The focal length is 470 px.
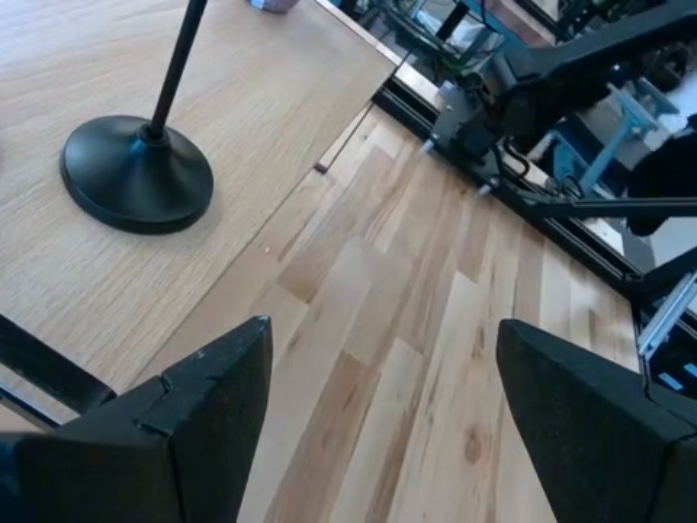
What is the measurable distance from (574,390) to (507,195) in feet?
2.277

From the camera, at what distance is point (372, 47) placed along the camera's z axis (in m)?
0.448

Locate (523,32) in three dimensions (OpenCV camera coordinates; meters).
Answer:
(0.550, -0.720, 1.484)

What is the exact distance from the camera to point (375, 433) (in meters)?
0.394

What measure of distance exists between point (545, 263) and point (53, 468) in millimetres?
731

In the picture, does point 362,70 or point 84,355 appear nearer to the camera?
point 84,355

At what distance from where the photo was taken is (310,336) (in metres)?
0.415

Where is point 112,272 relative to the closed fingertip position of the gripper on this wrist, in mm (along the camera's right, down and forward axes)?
(-110, -15, 89)

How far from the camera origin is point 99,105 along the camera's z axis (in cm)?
24.3

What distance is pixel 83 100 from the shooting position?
0.784 feet

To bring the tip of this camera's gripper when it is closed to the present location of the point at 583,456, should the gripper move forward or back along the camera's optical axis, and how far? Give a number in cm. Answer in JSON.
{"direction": "back", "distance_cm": 3.4}

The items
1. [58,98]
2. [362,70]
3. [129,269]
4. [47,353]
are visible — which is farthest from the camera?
[362,70]

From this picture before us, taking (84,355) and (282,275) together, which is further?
(282,275)

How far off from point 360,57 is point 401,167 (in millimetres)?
233

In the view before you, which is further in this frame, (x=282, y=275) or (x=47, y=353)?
(x=282, y=275)

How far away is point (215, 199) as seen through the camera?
249 millimetres

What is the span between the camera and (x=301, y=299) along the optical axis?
43.2cm

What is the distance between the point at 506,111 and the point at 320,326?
0.412 metres

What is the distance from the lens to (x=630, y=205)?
675 mm

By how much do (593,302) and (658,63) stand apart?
1.184 metres

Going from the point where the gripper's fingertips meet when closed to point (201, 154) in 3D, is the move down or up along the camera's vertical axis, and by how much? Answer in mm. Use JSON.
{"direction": "up", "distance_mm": 76}

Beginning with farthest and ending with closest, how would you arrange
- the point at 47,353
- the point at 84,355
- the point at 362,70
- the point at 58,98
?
the point at 362,70
the point at 58,98
the point at 84,355
the point at 47,353

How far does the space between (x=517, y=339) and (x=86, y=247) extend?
0.179 m

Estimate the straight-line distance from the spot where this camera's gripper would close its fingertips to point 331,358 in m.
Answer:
0.312

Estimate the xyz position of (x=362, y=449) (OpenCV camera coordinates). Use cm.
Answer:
(1.1, 15.3, 38.0)

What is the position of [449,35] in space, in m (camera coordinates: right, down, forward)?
(0.580, -1.300, 2.715)

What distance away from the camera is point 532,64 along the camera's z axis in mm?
603
